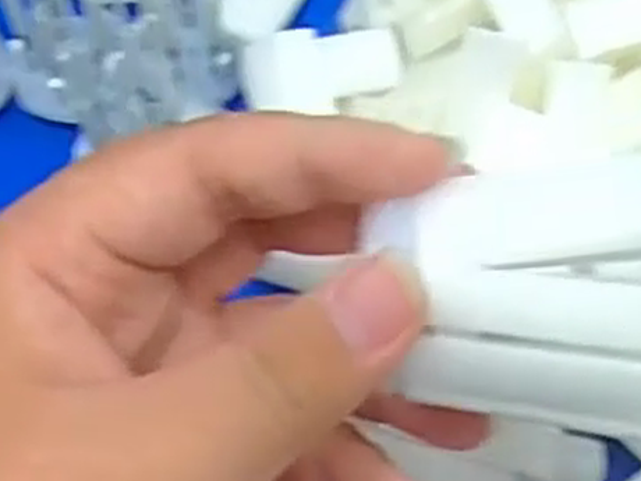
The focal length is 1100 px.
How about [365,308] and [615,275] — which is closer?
[365,308]

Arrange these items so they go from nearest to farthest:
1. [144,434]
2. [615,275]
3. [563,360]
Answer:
[144,434], [563,360], [615,275]

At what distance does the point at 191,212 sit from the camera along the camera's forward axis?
200 millimetres

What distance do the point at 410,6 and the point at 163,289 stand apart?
5.43 inches

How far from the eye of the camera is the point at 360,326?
7.03 inches

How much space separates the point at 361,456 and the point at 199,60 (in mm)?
175

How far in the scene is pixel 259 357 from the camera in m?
0.179

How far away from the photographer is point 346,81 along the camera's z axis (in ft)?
1.013

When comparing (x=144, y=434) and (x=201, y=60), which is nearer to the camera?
(x=144, y=434)

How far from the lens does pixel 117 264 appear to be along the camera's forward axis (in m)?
0.200

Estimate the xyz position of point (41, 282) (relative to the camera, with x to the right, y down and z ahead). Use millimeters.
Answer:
(-49, 7, 195)

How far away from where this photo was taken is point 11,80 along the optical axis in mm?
352

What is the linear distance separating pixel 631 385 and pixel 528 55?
13.6cm

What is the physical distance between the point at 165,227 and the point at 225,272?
0.117 ft

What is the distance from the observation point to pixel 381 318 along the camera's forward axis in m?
0.178

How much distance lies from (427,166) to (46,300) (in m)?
0.071

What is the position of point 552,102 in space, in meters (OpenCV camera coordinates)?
(0.064, -0.038, 0.301)

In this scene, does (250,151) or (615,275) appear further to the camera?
(615,275)

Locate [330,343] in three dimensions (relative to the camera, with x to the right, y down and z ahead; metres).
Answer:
(0.002, 0.017, 0.181)

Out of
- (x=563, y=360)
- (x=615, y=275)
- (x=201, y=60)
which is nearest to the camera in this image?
(x=563, y=360)

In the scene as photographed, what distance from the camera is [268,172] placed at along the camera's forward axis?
197 millimetres

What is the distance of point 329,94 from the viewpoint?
0.307 meters
